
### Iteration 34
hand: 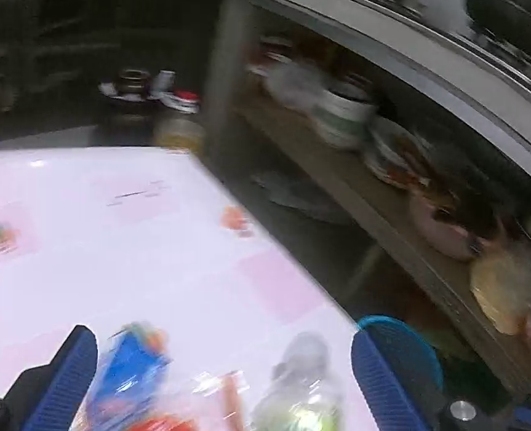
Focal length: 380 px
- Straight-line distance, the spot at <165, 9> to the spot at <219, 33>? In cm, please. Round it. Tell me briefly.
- Close to 39 cm.
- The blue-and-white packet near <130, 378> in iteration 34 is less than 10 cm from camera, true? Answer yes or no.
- No.

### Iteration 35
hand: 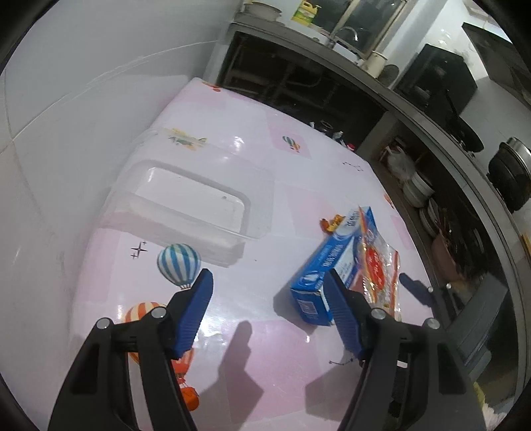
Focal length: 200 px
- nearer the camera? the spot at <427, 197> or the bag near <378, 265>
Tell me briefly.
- The bag near <378, 265>.
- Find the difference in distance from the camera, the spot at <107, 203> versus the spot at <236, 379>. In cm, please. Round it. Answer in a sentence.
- The gap is 4 cm.
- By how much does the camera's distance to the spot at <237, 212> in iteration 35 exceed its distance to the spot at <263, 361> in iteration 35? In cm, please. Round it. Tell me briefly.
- Just about 9 cm.
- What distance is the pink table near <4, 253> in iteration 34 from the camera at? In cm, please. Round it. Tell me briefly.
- Looks like 33 cm.
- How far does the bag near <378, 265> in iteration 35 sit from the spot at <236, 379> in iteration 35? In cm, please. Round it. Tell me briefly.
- Roughly 23 cm in a straight line.
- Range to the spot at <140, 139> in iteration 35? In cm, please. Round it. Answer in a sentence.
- I'd say 25 cm.
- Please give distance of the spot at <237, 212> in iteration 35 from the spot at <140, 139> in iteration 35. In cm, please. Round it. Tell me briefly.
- ~19 cm
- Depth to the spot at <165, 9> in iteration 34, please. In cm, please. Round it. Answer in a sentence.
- The spot at <165, 9> in iteration 34 sits about 124 cm away.
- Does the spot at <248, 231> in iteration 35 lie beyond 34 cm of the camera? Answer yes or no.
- No.
